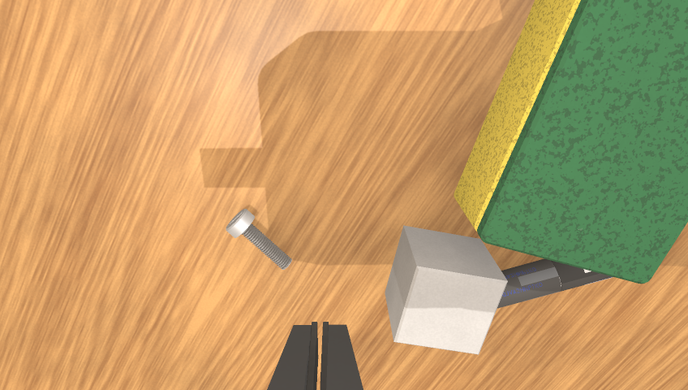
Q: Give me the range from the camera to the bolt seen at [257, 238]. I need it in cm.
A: 17.5
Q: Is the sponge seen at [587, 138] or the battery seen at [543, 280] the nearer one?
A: sponge
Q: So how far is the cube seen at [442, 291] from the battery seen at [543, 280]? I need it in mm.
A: 51
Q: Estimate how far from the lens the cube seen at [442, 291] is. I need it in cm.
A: 15.5
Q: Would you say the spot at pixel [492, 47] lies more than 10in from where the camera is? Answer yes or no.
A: no
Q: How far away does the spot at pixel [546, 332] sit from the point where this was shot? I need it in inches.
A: 8.1
